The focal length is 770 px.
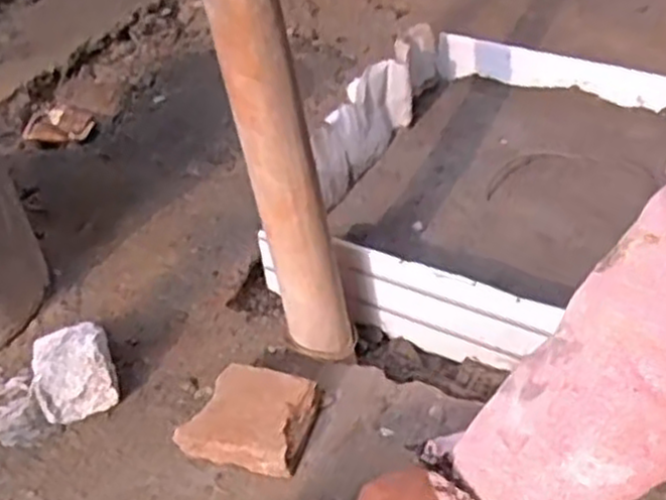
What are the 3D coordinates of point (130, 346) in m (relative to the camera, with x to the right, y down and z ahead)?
(-0.237, 0.113, 0.903)

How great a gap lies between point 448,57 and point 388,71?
21.7 cm

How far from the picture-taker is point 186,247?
1.032 metres

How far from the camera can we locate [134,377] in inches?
33.83

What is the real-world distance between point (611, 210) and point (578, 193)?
5.1 cm

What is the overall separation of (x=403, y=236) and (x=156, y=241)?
13.21 inches

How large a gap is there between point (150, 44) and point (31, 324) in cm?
81.7

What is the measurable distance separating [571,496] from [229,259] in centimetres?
75.8

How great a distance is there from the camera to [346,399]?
0.805 metres

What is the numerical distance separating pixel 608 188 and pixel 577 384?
2.656ft

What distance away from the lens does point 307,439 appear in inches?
29.89

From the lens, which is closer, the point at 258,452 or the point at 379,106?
the point at 258,452

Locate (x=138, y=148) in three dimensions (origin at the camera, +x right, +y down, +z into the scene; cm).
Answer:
(-31.3, -16.3, 124.3)

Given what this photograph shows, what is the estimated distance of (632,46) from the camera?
1415 mm

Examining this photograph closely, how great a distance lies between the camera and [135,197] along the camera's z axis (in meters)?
1.146

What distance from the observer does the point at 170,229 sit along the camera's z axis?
106.7cm

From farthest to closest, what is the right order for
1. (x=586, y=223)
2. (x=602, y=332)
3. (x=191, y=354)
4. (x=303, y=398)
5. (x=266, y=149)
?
(x=586, y=223), (x=191, y=354), (x=303, y=398), (x=266, y=149), (x=602, y=332)

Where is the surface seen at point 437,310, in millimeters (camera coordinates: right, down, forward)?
(119, 69, 871)

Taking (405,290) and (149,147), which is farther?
(149,147)

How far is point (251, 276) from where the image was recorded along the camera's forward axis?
0.997 m

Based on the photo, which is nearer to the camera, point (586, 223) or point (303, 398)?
point (303, 398)

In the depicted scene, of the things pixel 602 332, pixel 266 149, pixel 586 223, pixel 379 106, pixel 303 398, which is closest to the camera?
pixel 602 332

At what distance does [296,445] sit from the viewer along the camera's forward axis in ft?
2.429
